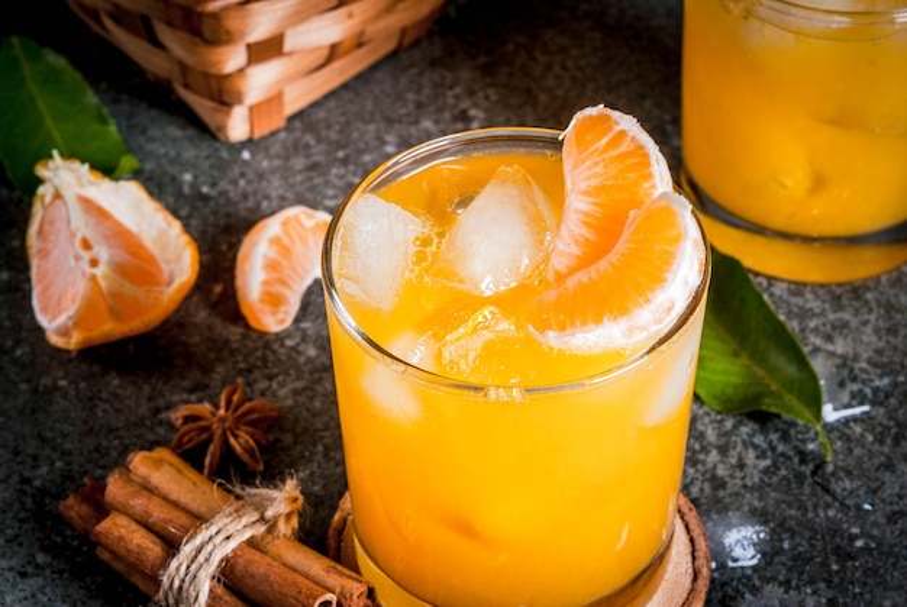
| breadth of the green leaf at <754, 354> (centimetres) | 2.8 |
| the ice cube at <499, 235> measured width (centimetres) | 2.7 |
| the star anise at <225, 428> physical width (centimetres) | 2.6 |
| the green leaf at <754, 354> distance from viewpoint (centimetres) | 49.8 |
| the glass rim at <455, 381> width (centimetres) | 7.3 |
